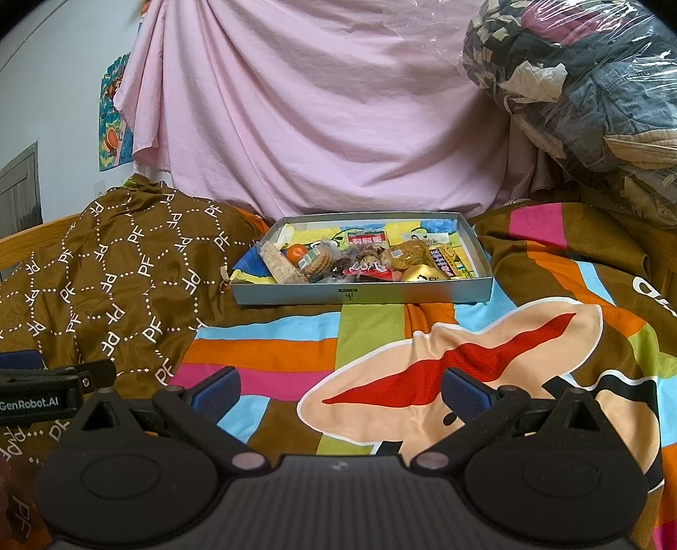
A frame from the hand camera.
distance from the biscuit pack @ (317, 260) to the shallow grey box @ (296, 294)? 63 millimetres
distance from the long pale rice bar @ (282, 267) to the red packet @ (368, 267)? 117 millimetres
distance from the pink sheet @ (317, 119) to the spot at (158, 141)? 409 millimetres
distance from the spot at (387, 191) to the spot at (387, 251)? 198 millimetres
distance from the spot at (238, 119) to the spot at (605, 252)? 712 millimetres
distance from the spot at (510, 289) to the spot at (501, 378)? 136 millimetres
